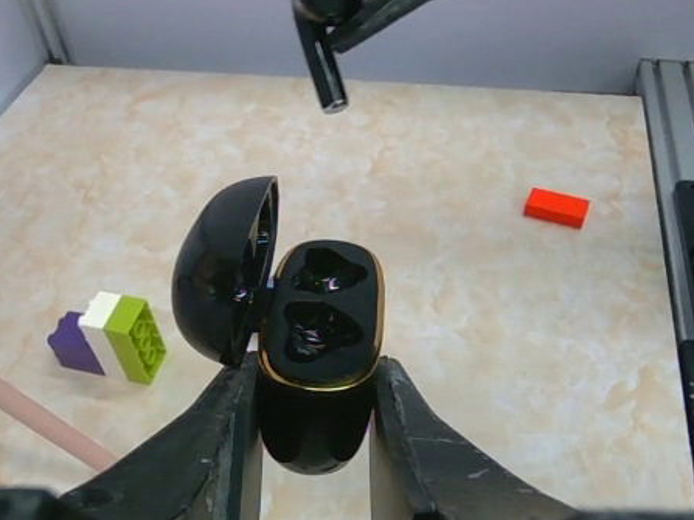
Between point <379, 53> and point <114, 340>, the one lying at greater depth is point <379, 53>.
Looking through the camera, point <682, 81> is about 0.736m away.
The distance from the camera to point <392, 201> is 0.628m.
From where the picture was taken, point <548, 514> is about 0.068m away.
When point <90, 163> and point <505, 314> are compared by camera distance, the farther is point <90, 163>.
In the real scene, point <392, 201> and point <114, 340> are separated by 0.286m, point to point.
